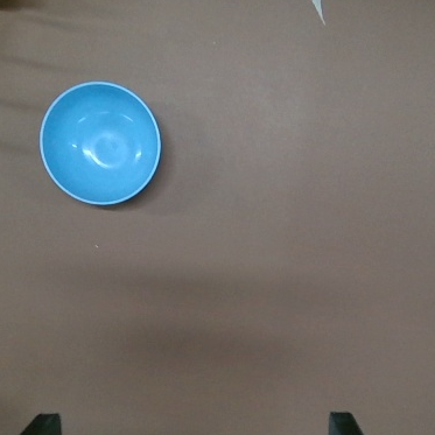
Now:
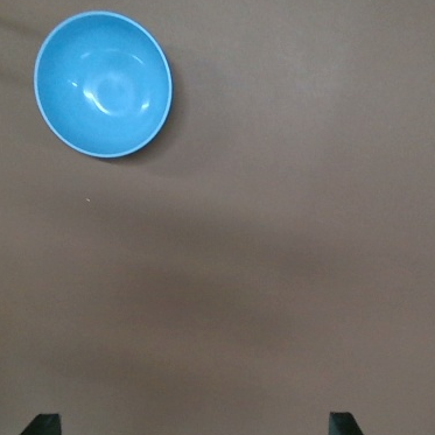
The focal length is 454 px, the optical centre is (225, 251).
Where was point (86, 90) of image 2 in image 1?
[85, 149]
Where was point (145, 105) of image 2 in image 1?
[138, 155]
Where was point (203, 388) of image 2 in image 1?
[224, 407]
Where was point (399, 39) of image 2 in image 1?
[348, 69]
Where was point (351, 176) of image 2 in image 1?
[327, 191]
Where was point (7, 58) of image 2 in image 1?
[13, 132]
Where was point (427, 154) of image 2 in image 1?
[390, 162]
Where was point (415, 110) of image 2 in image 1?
[373, 126]
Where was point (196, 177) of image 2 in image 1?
[191, 212]
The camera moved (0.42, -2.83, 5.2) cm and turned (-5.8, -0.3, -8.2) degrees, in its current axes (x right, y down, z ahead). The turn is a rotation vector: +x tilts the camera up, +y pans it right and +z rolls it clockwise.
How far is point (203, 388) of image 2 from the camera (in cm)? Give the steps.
Match in image 1: (224, 407)
Lens distortion: small
With the camera's turn undone = (224, 407) rotated by (5.8, 0.3, 8.2) degrees = (208, 356)
Disparity in y = 356 - 388 = -32 px
Pixels from centre = 356 - 251 = 105 px
Depth = (focal length * move down - pixels from centre * move ahead) / disparity = (454 * (-2.83) - 105 * 5.2) / (-32) = (-1284.82 - 546) / (-32) = -1830.82 / (-32) = 57.2 cm
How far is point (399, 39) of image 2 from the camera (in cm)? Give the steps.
Match in image 1: (348, 69)
Lens distortion: small
With the camera's turn undone = (348, 69) rotated by (5.8, 0.3, 8.2) degrees = (385, 34)
Disparity in x = 385 - 399 = -14 px
Pixels from centre = 385 - 225 = 160 px
Depth = (focal length * move right - pixels from centre * move ahead) / disparity = (454 * 0.42 - 160 * 5.2) / (-14) = (190.68 - 832) / (-14) = -641.32 / (-14) = 45.8 cm
